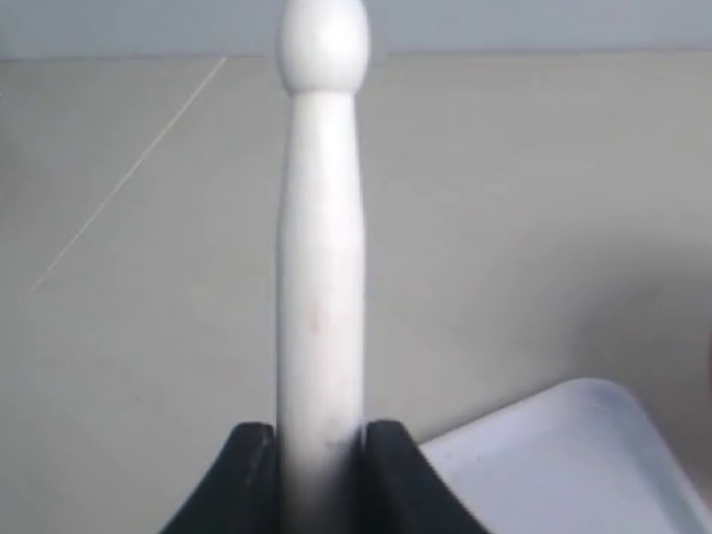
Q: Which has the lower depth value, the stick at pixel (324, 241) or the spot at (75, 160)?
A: Looks like the stick at pixel (324, 241).
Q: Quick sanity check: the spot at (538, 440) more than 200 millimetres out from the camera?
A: yes
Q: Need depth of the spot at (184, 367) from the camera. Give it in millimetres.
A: Around 615 millimetres.
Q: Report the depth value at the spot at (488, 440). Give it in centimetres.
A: It's roughly 45.4 centimetres from the lens.
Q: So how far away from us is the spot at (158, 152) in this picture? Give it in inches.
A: I'd estimate 34.2 inches.
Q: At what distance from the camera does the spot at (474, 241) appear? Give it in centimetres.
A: I'd estimate 56.7 centimetres.
